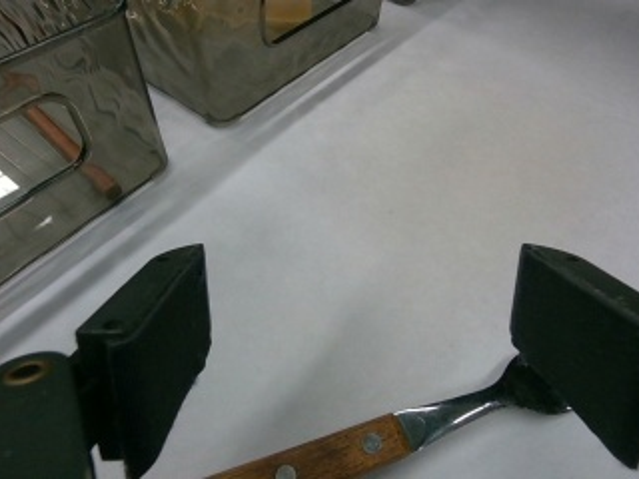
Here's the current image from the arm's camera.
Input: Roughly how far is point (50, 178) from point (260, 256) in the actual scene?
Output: 0.082 meters
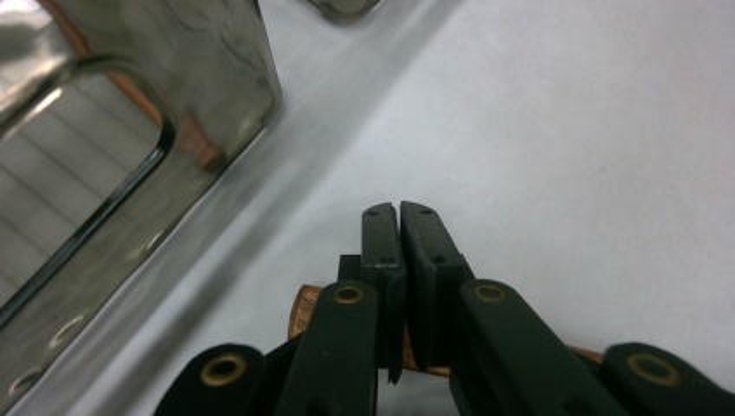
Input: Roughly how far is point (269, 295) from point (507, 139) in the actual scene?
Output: 0.089 meters
